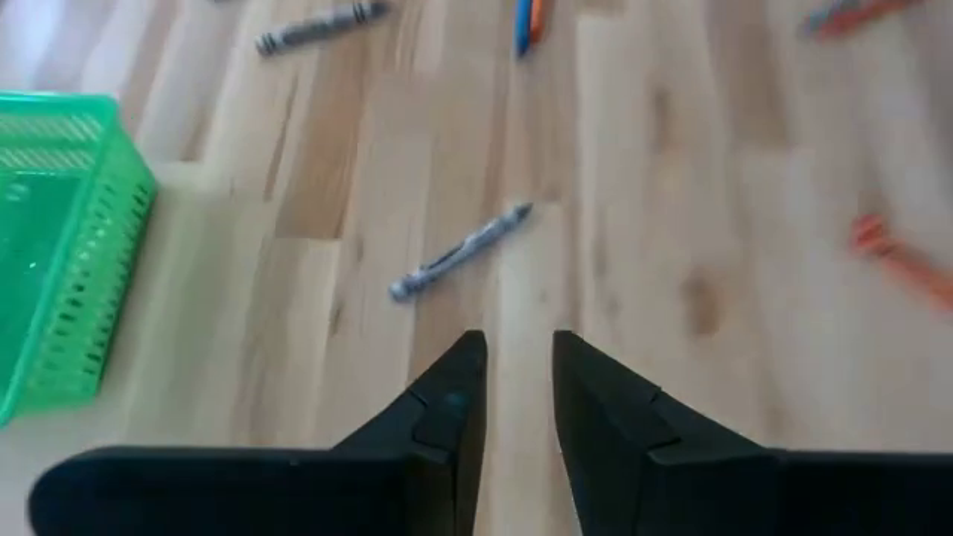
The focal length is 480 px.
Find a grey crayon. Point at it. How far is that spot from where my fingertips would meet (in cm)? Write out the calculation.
Where the fingertips would meet: pixel (524, 356), depth ~ 11.0 cm
Grey crayon: pixel (457, 255), depth ~ 26.2 cm
Ahead = object depth - fingertip depth = 26.2 - 11.0 = 15.2 cm
Right of the fingertips ~ -2.2 cm
Down from the fingertips ~ -2.8 cm
Distance = sqrt(ahead**2 + right**2 + down**2) = sqrt(15.2**2 + (-2.2)**2 + (-2.8)**2) = 15.6 cm
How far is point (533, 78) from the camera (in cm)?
30.3
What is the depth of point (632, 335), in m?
0.25
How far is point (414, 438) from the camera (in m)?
0.06
